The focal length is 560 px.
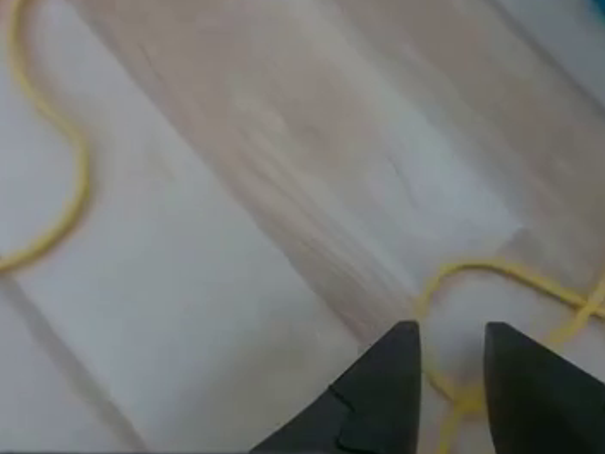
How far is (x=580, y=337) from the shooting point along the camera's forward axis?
0.112 meters

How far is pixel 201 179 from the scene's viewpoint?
12.7 cm

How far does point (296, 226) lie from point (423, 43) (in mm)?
53

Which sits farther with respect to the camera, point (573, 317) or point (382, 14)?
point (382, 14)

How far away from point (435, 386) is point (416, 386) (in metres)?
0.032

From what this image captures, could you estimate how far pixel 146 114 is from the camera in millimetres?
131

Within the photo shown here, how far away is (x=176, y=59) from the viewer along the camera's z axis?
13.4cm

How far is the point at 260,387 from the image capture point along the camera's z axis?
0.115 meters

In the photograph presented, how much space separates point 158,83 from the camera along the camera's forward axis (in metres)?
0.133

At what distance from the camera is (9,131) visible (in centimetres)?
13.3

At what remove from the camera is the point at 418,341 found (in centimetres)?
9.6

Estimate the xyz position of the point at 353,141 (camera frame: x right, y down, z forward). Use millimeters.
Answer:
(12, -19, 126)

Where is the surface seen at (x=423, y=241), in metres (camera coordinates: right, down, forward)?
(0.027, 0.003, 0.120)

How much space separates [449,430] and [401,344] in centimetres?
3.2

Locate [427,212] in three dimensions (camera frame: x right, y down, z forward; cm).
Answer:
(2.8, -0.3, 12.1)

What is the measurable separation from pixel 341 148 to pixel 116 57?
0.055 meters

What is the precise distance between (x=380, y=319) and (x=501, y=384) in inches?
1.33

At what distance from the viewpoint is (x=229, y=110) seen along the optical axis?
0.428 ft

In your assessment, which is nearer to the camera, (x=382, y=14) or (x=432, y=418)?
(x=432, y=418)

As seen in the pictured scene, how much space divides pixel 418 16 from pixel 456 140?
0.107ft
